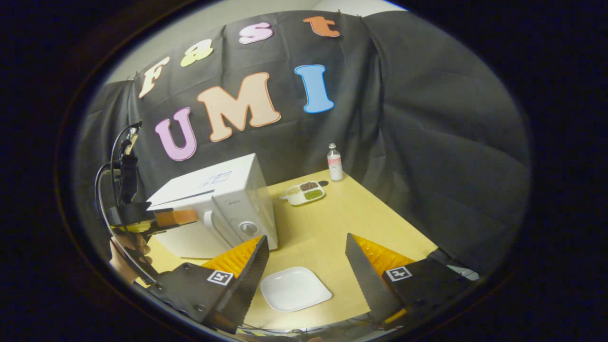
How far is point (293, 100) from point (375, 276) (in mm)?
754

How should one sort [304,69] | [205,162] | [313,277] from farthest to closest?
[205,162], [304,69], [313,277]

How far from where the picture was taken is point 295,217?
509 millimetres

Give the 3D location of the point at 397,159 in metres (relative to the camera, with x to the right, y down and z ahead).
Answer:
(0.523, -0.099, 0.736)

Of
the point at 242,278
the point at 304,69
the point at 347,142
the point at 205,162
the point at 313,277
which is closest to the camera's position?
the point at 242,278

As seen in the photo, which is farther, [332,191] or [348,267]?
[332,191]

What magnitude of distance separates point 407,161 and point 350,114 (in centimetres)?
41.5

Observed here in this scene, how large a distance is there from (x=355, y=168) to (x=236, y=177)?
0.698 meters

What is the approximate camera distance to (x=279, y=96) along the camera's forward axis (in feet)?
2.036

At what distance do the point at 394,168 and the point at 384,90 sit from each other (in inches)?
20.21

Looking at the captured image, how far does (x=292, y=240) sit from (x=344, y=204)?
226mm

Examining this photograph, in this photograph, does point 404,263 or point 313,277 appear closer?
point 404,263

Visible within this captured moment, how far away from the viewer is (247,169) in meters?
0.371

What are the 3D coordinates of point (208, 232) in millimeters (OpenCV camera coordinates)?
(-234, 159, 294)

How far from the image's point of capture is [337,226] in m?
0.426

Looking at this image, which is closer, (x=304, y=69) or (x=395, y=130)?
(x=304, y=69)

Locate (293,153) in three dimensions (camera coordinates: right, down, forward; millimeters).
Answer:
(-53, -125, 758)

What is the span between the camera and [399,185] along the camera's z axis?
77.7 centimetres

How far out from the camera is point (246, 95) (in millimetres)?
583

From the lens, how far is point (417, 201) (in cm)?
66.6

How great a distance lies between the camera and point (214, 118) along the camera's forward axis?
0.586m

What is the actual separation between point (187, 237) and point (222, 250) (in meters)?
0.111

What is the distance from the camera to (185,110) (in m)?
0.515
